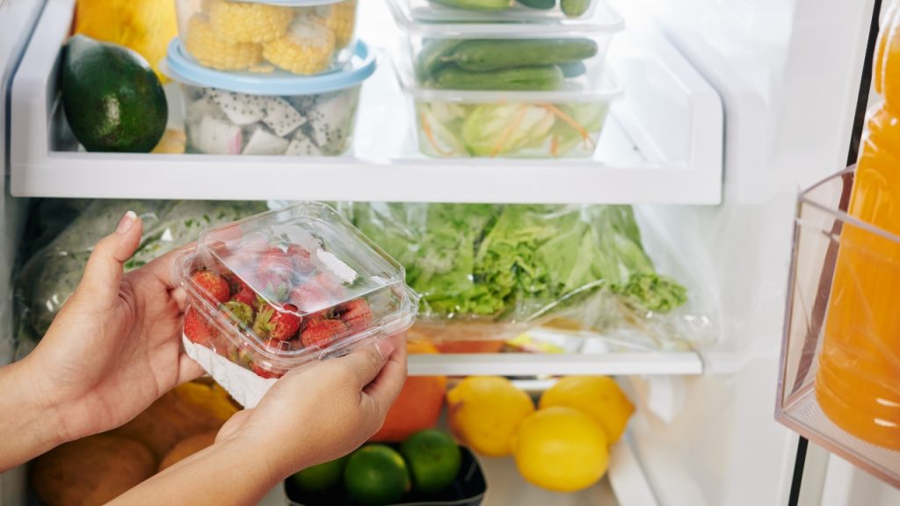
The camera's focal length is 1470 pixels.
Could a parallel gripper set to 5.3 cm close around the strawberry clamshell container at (x=287, y=295)? Return a boolean. Answer: False
I'd like to know the distance between the strawberry clamshell container at (x=287, y=295) and the cucumber at (x=520, y=53). Answer: ~30.9 cm.
